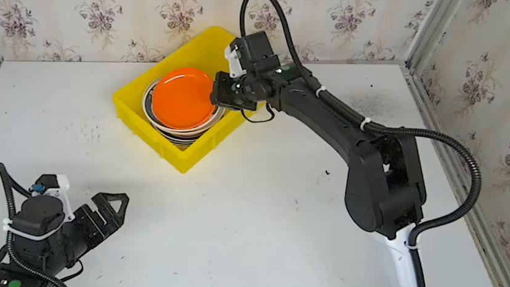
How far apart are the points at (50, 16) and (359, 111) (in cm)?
84.4
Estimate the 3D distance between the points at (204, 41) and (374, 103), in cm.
47.2
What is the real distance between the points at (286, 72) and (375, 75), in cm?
59.9
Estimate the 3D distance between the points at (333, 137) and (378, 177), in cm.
8.9
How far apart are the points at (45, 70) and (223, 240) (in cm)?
69.1
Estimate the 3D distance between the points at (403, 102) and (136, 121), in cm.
70.9
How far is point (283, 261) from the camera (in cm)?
88.7
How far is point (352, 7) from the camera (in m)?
1.184
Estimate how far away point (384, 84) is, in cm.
121.7
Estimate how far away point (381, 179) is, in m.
0.585
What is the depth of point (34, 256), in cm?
60.4
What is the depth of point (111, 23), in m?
1.202
